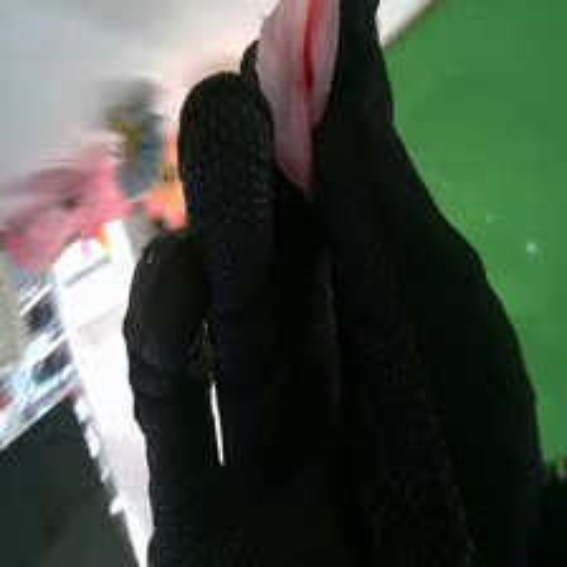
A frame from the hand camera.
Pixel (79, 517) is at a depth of 64 centimetres.
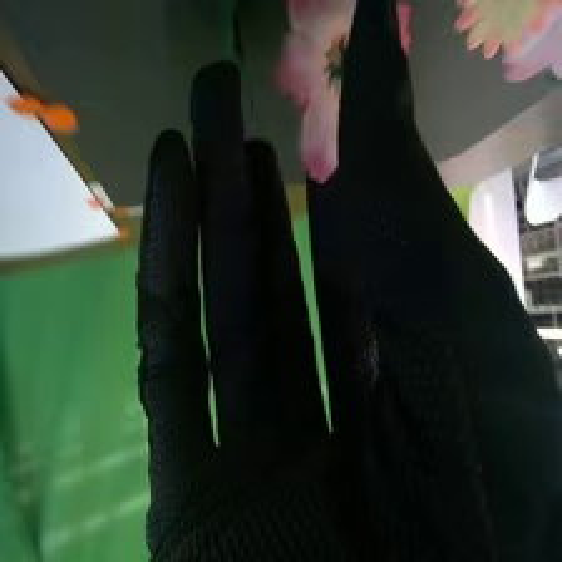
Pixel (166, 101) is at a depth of 16 centimetres.
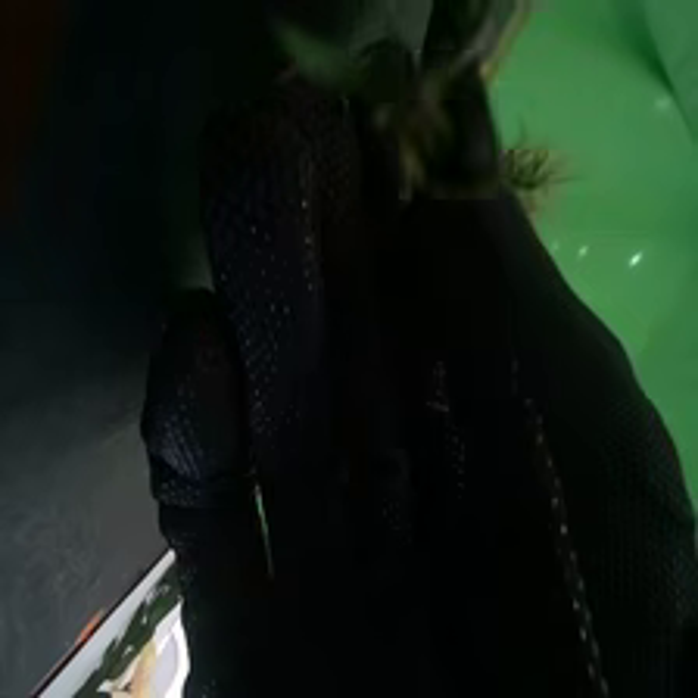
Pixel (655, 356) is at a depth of 98 centimetres.
